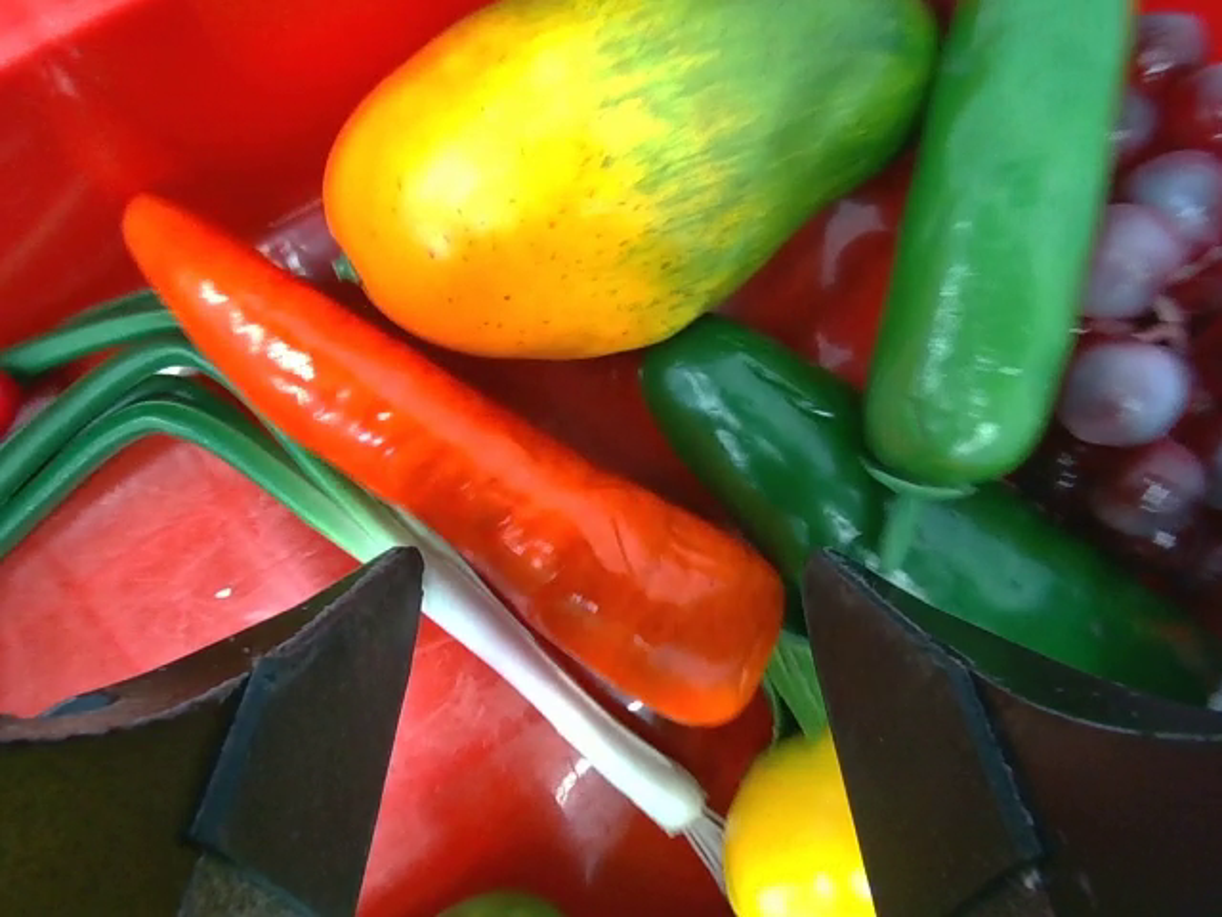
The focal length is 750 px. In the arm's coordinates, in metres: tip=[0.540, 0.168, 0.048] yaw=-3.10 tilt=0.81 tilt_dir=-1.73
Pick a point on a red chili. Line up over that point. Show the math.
Red chili: pixel (638, 587)
Where the gripper would land: (609, 564)
Offset right in the picture: about 0.004 m
Offset up in the picture: about -0.003 m
Picture right, in the arm's axes = (cos(yaw), sin(yaw)) = (cos(-3.10), sin(-3.10)) = (-0.999, -0.042)
Picture up, in the arm's axes = (-sin(yaw), cos(yaw)) = (0.042, -0.999)
Move = offset right * picture right + offset up * picture up = 0.004 * (-0.999, -0.042) + (-0.003) * (0.042, -0.999) = (-0.004, 0.003) m
Goal = tip + move = (0.540, 0.168) + (-0.004, 0.003) = (0.536, 0.171) m
Length of the move = sqrt((-0.004)^2 + 0.003^2) = 0.005 m
Already lined up (within 0.02 m)? 0.005 < 0.02, so yes
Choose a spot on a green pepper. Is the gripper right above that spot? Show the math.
Green pepper: pixel (766, 425)
Where the gripper would land: (609, 564)
Offset right in the picture: about 0.030 m
Offset up in the picture: about 0.027 m
Picture right, in the arm's axes = (cos(yaw), sin(yaw)) = (cos(-3.10), sin(-3.10)) = (-0.999, -0.042)
Picture up, in the arm's axes = (-sin(yaw), cos(yaw)) = (0.042, -0.999)
Move = offset right * picture right + offset up * picture up = 0.030 * (-0.999, -0.042) + 0.027 * (0.042, -0.999) = (-0.029, -0.028) m
Goal = tip + move = (0.540, 0.168) + (-0.029, -0.028) = (0.511, 0.140) m
Length of the move = sqrt((-0.029)^2 + (-0.028)^2) = 0.040 m
Lined up (within 0.02 m)? 0.040 >= 0.02, so no
